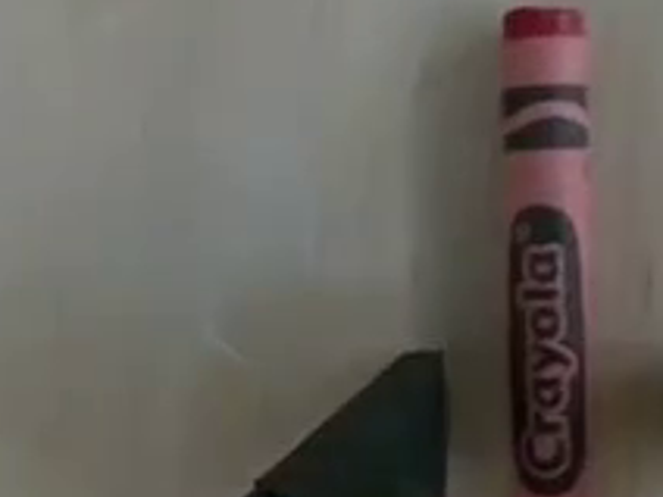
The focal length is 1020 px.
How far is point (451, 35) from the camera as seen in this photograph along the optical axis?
4.11 inches

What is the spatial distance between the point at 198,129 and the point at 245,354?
24 mm

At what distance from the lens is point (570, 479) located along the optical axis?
0.099 metres

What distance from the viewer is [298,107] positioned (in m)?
0.106

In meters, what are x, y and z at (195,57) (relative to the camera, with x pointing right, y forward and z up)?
(-0.013, 0.107, 0.020)

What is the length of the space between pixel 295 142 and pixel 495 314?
2.7 cm

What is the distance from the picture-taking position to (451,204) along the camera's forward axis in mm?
105

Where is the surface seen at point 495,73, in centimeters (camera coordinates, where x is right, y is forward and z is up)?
(1.7, 10.4, 1.8)

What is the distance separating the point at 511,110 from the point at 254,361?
0.037 m

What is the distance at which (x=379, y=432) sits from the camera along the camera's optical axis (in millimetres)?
86

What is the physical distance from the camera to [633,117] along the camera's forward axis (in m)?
0.103

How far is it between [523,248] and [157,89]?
41 millimetres

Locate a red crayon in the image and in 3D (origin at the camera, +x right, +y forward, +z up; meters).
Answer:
(539, 314), at (0.021, 0.098, -0.006)

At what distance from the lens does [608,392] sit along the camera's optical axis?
105 millimetres

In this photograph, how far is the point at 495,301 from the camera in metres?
0.105
